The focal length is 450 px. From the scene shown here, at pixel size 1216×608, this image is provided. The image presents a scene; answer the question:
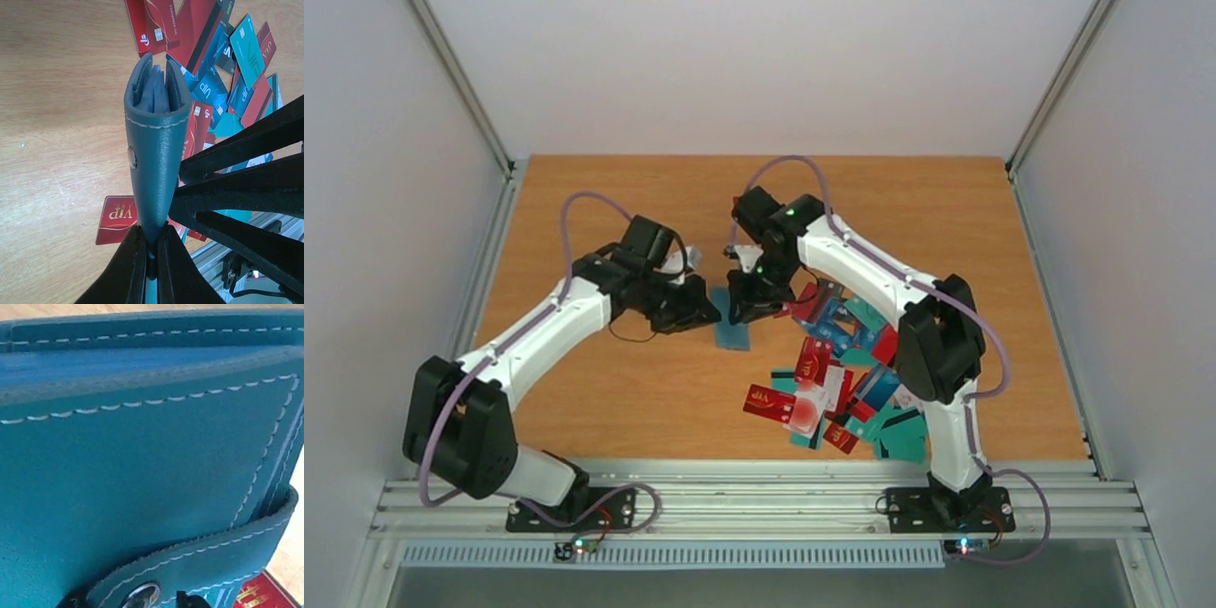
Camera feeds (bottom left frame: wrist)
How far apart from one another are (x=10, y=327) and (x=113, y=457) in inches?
0.96

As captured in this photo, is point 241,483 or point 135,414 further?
point 241,483

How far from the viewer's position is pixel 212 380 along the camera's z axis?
0.07m

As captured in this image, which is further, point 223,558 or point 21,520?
point 223,558

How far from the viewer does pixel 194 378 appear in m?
0.07

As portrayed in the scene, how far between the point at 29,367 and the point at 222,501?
0.149 feet

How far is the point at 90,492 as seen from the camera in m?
0.07

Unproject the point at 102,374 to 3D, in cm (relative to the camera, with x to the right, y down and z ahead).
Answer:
(-0.7, -1.2, 6.7)

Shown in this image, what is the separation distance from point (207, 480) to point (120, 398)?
0.03m

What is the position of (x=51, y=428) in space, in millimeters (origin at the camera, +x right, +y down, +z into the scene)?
(-14, -4, 62)

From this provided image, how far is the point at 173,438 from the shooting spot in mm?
73

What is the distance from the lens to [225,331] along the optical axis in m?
0.07

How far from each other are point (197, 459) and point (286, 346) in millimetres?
24

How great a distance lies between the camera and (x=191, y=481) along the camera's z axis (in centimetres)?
8.1

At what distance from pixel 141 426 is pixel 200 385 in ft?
0.04

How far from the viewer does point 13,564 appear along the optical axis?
77 millimetres

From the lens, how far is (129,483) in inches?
2.97

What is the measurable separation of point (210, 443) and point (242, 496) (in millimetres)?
18

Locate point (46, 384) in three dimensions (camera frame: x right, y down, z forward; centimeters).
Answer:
(-1.4, -1.0, 6.0)

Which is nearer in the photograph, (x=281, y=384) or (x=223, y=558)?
(x=281, y=384)

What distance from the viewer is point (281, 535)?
0.10 meters
